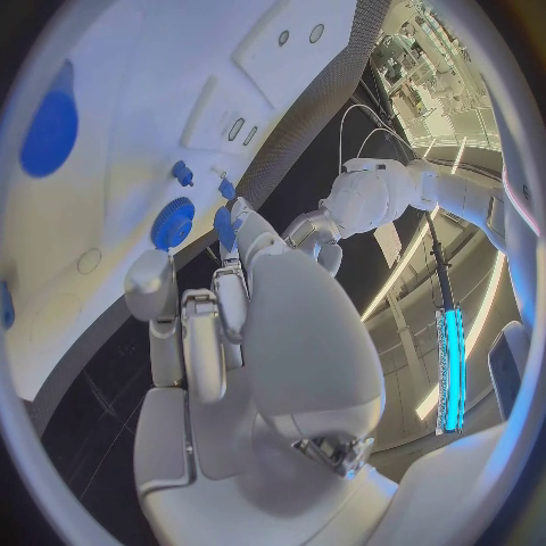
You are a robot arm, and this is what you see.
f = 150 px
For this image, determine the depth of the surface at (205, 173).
16.2 cm
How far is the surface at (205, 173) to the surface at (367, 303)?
135.1 cm
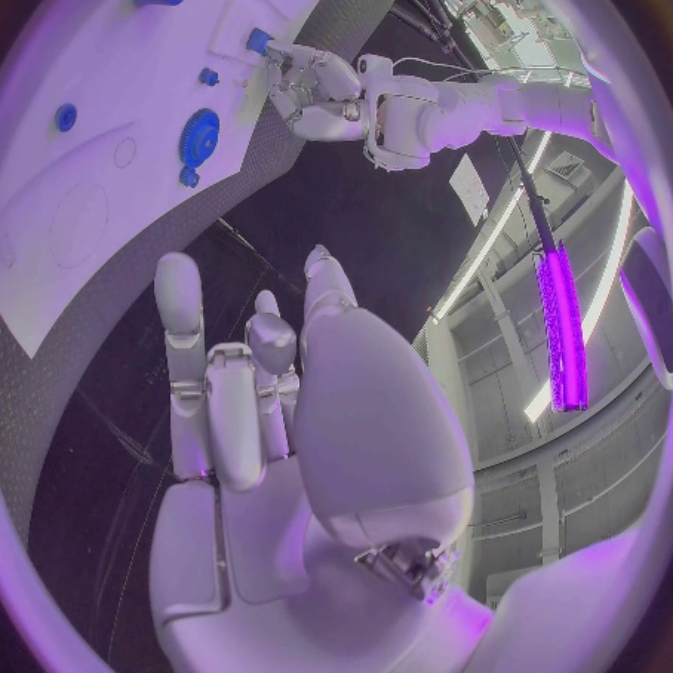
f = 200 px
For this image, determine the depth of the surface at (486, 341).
254.3 cm
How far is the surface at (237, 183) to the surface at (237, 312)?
53.1 cm
